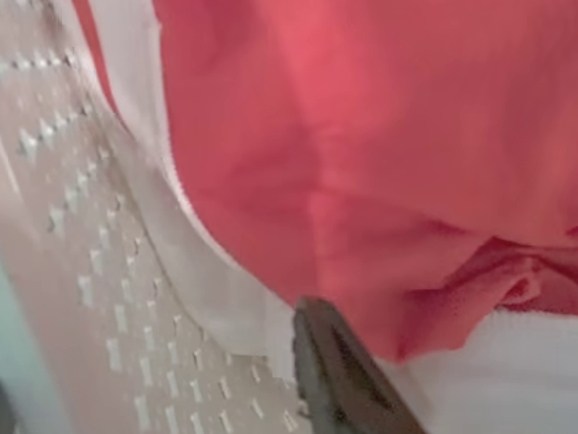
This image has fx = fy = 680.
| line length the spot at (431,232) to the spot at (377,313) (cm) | 2.2 |
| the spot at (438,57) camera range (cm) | 14.4 |
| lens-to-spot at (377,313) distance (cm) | 15.5 |
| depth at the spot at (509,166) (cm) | 15.1 |
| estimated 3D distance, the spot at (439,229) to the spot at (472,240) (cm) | 0.8 |
